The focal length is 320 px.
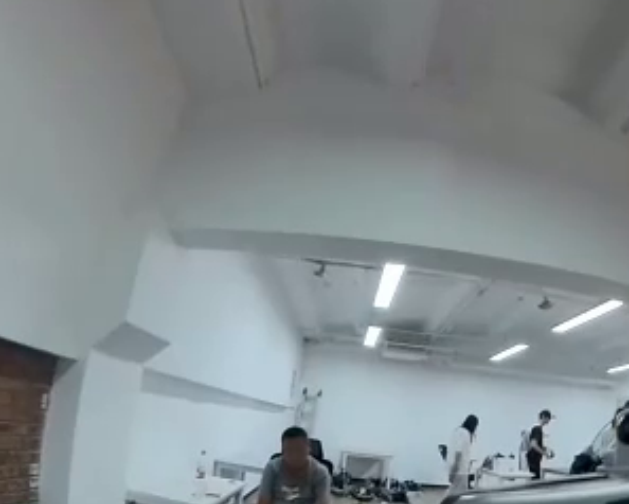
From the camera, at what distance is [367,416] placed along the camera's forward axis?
4.223 m

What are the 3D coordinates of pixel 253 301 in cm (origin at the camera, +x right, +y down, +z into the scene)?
(-66.4, 51.5, 342.3)

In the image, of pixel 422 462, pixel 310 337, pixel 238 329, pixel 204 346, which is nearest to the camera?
pixel 204 346

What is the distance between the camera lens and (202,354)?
7.703 feet

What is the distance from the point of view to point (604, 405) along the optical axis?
3.303 metres

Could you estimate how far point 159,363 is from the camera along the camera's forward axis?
71.39 inches

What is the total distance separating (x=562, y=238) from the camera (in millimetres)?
1433

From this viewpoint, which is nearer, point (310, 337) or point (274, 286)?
point (274, 286)

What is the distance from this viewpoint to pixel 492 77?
1.908 metres

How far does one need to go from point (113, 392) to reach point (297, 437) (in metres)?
1.183

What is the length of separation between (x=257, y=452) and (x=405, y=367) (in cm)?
262.1

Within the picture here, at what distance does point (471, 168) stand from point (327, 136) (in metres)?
0.792

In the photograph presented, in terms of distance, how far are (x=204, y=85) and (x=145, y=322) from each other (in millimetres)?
1512

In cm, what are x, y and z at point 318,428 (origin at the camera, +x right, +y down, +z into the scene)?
(1.4, 258.9, 422.4)

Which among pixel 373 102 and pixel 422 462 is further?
pixel 422 462

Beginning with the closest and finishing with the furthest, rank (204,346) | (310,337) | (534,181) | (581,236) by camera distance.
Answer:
1. (581,236)
2. (534,181)
3. (204,346)
4. (310,337)

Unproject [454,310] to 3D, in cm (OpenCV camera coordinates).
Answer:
(190.7, 72.9, 406.8)

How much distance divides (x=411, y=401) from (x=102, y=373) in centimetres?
417.7

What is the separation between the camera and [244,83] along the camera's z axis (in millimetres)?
2016

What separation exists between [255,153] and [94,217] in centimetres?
86.6

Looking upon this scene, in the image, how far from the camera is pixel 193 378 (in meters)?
2.194

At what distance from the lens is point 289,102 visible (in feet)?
6.530

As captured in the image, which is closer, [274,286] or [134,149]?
[134,149]
